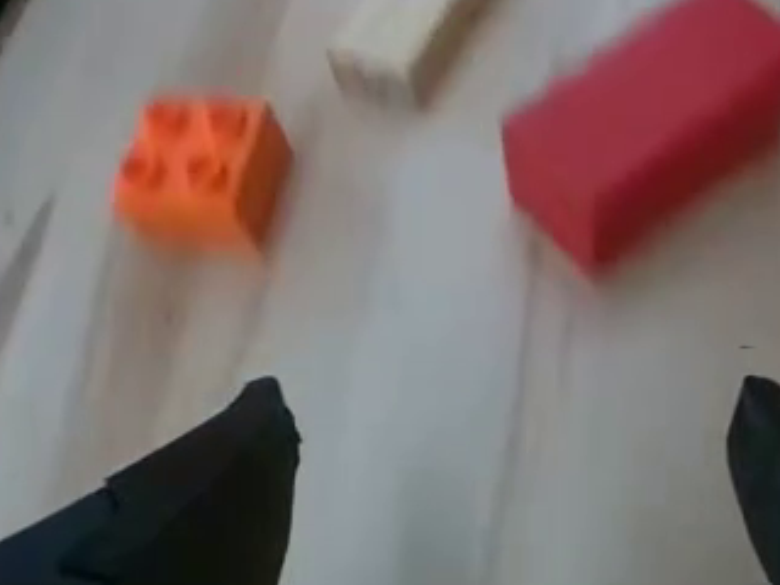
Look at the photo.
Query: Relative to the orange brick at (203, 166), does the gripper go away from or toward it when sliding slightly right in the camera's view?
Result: away from
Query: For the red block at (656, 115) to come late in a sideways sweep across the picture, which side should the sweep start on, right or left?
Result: left
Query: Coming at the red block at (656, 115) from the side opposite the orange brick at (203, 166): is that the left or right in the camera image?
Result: right
